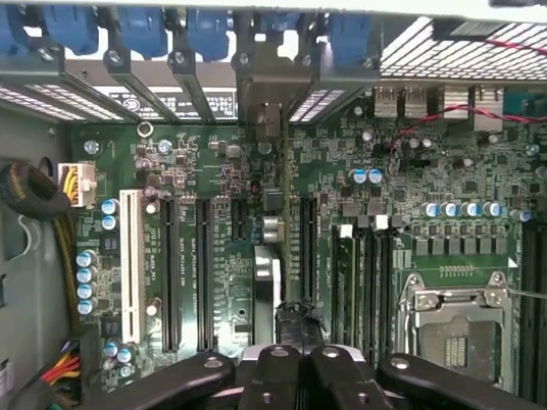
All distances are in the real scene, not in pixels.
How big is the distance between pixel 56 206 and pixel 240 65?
0.375 ft

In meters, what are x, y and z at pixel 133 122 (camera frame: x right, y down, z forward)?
(-0.080, -0.047, 0.229)

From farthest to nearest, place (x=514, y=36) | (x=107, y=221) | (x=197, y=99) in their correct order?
(x=107, y=221) > (x=197, y=99) > (x=514, y=36)

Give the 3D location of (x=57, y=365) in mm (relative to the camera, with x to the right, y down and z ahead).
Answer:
(-108, 80, 201)

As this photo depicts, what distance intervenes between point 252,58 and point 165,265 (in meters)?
0.147

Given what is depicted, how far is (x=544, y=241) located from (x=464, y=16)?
0.702 ft

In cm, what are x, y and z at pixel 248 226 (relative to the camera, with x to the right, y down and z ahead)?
(-1.5, 1.3, 23.9)

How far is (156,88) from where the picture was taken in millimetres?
155

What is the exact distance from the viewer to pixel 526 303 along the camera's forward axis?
25.3 cm

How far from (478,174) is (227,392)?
21.8cm

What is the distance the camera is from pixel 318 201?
243 mm

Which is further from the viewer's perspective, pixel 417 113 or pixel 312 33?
pixel 417 113

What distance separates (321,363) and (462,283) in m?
0.182

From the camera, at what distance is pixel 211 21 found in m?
0.114

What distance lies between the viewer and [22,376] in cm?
19.1

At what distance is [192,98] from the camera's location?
0.170 metres

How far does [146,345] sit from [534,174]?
263mm

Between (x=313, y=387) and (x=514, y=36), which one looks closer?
(x=313, y=387)

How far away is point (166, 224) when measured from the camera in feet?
0.765

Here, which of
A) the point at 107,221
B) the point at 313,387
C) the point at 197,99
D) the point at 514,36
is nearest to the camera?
the point at 313,387

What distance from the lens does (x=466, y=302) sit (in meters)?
0.251

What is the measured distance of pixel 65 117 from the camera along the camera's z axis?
0.690 feet

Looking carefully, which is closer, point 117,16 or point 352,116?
point 117,16
